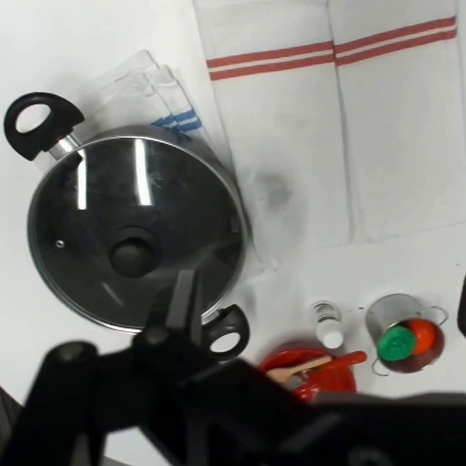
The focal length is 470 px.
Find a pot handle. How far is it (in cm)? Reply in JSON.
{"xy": [65, 120], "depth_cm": 49.0}
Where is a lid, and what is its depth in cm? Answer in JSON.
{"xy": [97, 208], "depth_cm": 51.6}
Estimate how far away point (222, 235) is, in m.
0.539
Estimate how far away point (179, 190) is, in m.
0.515
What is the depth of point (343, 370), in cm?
66.9
